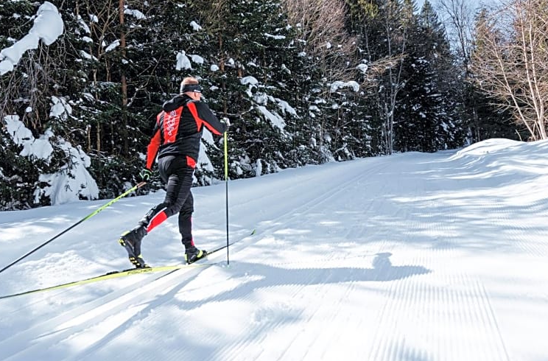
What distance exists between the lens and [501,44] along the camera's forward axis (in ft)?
53.5

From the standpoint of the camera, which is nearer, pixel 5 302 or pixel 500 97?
pixel 5 302

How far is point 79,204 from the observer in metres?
5.79

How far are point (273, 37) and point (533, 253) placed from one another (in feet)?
38.1

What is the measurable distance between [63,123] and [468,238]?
7.33 meters

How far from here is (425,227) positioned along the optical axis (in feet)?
12.6

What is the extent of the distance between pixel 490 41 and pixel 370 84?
7.79 meters

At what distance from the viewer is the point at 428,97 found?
1286 inches

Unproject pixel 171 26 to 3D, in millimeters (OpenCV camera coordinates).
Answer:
(-2984, -4514, 9413)

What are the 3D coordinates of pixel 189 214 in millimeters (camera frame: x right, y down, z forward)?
(-852, 334, 3333)

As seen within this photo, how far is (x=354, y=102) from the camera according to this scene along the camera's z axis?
2298 cm

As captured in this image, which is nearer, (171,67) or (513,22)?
(171,67)

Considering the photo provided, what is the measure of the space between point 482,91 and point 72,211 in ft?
93.1

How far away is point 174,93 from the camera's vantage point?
9.18 metres

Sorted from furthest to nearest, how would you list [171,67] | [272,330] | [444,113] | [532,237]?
1. [444,113]
2. [171,67]
3. [532,237]
4. [272,330]

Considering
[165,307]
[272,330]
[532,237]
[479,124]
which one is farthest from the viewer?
[479,124]

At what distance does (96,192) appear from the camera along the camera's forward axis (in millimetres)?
6954

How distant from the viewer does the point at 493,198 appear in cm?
498

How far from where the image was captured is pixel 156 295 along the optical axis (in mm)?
2563

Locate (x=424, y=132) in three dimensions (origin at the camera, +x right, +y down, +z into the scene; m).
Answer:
(15.92, -5.06, 34.03)

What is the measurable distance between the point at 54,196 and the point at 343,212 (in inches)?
222

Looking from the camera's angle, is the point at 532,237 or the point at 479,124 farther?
the point at 479,124

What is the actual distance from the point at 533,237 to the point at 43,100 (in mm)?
8131
